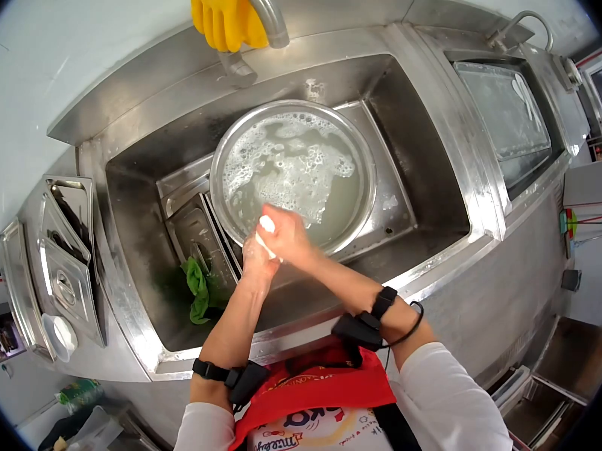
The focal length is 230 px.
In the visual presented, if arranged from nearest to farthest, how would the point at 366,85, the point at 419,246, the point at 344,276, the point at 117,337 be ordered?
the point at 344,276, the point at 117,337, the point at 366,85, the point at 419,246

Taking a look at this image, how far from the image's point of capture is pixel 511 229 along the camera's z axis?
46.0cm

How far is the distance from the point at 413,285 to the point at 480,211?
0.874 ft

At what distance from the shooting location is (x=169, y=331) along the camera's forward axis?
0.490 meters

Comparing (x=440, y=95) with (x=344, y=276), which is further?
(x=440, y=95)

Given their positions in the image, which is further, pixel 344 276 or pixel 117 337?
pixel 117 337

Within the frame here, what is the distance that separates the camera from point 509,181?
573 mm

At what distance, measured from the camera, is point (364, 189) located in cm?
60.2

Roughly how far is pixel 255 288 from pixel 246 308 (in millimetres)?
36

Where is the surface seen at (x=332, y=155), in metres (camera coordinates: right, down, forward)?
(0.086, -0.188, 0.599)

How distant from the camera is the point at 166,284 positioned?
576 millimetres

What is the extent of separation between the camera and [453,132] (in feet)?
1.481

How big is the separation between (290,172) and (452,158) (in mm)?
423

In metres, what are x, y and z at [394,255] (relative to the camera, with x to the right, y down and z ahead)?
(0.308, 0.101, 0.716)

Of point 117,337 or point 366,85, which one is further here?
point 366,85

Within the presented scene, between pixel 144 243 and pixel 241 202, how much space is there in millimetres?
314

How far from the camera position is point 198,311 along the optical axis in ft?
2.090

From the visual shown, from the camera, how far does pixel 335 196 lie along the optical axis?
60.7 centimetres

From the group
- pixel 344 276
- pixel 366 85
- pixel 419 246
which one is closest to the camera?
pixel 344 276

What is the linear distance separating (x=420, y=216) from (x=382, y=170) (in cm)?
20.6

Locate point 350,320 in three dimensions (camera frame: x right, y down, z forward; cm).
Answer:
(7.1, 13.6, 30.5)

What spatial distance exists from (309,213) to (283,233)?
0.250 metres

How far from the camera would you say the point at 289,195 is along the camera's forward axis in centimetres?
59.6
